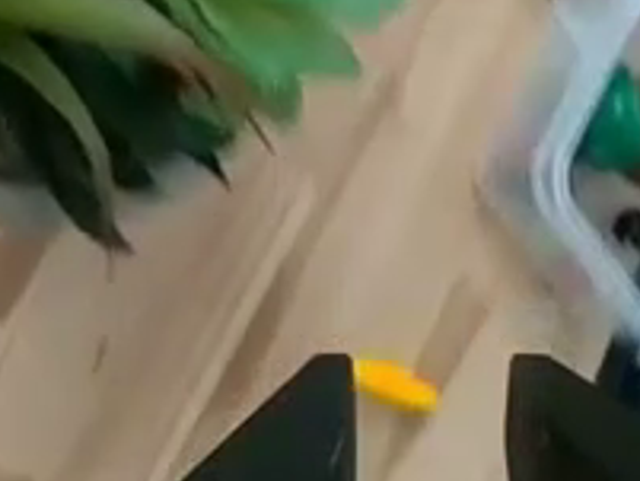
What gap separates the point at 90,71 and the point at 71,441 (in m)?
0.203

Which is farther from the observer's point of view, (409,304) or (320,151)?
(409,304)

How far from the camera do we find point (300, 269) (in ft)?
1.395

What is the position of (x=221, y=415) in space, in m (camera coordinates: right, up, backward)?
(-0.038, -0.068, -0.405)

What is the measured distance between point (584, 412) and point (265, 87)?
0.130m

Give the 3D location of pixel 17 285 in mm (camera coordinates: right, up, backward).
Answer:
(-100, -15, -346)

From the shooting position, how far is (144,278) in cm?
37.7

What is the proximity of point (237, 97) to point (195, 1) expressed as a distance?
21 millimetres

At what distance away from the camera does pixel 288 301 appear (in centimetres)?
42.3

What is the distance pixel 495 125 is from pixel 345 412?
42.3 centimetres

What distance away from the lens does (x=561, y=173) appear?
1.394 ft

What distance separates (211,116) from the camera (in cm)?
20.9

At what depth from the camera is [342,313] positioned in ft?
1.454

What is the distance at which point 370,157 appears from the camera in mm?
446

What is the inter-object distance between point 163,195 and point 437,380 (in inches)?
10.88

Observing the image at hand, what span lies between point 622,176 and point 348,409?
1.545ft

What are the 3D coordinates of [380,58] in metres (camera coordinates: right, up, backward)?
(0.027, 0.079, -0.446)

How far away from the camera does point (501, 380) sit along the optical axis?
51.6 cm

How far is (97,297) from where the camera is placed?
365mm
